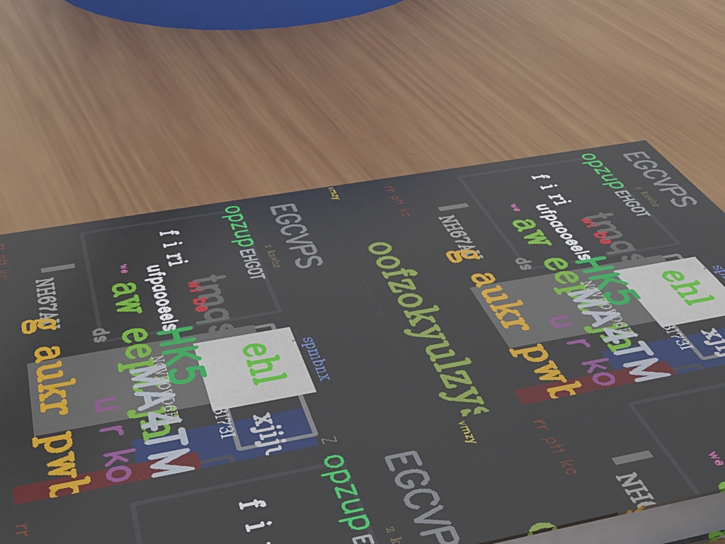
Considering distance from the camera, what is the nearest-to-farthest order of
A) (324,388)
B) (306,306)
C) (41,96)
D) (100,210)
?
(324,388)
(306,306)
(100,210)
(41,96)

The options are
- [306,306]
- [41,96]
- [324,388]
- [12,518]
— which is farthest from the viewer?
[41,96]

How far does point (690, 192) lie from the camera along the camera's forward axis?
34.8 cm

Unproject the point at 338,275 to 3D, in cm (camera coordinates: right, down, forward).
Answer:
(-0.6, 0.1, 31.3)

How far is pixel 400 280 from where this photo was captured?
31.1 centimetres

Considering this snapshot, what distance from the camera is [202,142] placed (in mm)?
411

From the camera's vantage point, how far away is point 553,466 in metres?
0.251

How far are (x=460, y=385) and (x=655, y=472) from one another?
0.048 metres

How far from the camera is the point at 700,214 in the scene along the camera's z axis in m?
0.338

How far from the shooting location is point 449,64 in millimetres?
465

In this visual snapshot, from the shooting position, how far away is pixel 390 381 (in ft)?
0.904

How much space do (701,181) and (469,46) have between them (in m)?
0.130

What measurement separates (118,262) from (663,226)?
0.149m

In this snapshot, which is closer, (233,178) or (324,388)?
(324,388)

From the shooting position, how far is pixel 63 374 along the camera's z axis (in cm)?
27.9

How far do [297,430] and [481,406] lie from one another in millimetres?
41

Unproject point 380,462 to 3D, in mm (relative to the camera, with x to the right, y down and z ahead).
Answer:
(4, 40, 253)

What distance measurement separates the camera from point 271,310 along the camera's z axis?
0.300 meters

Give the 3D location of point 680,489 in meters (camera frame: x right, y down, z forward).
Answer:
(0.065, 0.044, 0.245)

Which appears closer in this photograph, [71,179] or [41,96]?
[71,179]

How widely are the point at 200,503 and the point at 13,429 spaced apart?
0.049 m

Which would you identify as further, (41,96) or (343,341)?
(41,96)

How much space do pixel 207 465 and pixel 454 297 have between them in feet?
0.272
